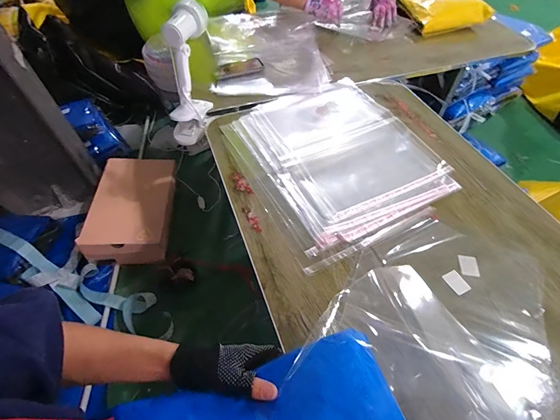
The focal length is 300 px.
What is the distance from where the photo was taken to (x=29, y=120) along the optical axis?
96.8cm

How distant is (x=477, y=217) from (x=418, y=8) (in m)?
0.914

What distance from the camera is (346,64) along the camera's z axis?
0.978 meters

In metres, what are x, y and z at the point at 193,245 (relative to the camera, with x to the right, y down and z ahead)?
(-0.330, 0.134, 1.154)

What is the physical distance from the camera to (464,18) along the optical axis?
107.2 cm

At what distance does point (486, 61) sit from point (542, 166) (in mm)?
520

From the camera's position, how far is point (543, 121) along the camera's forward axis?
154.3cm

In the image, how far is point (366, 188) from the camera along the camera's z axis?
64.3 cm

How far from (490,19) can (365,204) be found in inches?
39.43

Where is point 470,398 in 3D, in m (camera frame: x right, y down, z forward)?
(0.243, 0.241, 0.392)

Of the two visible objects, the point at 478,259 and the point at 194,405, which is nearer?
the point at 194,405

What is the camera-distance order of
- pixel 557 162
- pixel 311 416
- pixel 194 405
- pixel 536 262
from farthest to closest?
pixel 557 162 > pixel 536 262 > pixel 194 405 > pixel 311 416

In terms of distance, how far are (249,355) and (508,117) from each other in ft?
5.876

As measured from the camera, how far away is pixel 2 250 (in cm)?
99.6

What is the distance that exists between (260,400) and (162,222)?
0.762m

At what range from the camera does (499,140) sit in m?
1.424

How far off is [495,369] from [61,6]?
7.241 ft

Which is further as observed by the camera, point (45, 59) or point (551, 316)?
point (45, 59)

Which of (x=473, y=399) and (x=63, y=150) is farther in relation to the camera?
(x=63, y=150)

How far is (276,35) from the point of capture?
1092 millimetres

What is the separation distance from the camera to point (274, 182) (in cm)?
65.7

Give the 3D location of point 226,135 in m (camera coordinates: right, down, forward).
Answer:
(-0.133, -0.186, 0.751)

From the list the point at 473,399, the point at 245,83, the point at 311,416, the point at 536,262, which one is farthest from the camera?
the point at 245,83
